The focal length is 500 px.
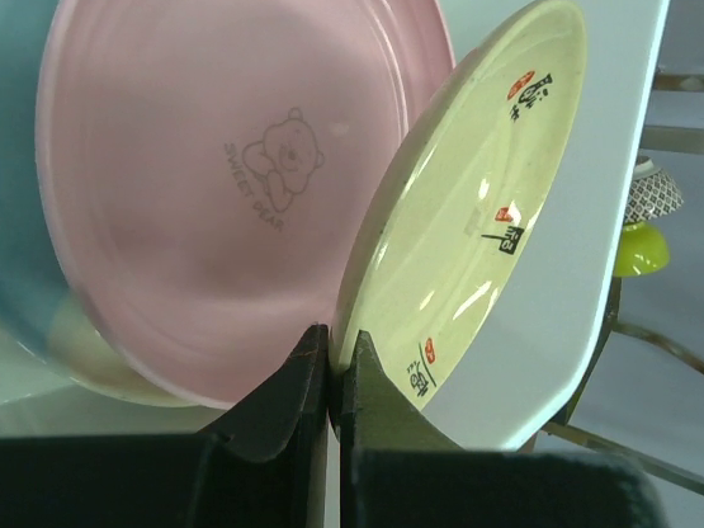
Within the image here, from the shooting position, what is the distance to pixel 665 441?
75.4 cm

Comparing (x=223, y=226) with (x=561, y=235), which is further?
(x=561, y=235)

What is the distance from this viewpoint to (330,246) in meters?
0.233

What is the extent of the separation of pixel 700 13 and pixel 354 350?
1.856 feet

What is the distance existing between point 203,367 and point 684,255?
80.4cm

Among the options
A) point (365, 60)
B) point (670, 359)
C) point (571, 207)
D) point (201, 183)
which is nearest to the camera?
point (201, 183)

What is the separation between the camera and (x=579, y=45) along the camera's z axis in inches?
6.26

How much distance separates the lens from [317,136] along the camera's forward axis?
0.212m

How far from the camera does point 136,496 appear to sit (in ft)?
0.102

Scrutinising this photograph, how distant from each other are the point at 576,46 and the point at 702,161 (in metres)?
0.743

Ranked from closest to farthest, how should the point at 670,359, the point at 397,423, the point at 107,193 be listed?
the point at 397,423, the point at 107,193, the point at 670,359

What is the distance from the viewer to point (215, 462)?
0.036m

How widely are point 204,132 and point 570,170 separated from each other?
0.202m

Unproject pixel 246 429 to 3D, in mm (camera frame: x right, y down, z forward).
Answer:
(-16, 25, 75)

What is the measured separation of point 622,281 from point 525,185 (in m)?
0.698

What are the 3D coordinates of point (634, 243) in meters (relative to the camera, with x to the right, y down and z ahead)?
(0.367, -0.027, 0.626)

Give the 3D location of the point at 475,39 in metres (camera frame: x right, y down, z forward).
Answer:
(0.075, -0.137, 0.295)

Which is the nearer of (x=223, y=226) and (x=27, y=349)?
(x=27, y=349)

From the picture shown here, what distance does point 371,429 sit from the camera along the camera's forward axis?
75mm

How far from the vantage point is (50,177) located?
121mm

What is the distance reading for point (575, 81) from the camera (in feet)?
0.581

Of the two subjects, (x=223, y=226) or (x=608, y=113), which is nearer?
(x=223, y=226)

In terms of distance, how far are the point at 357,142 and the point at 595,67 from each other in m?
0.138
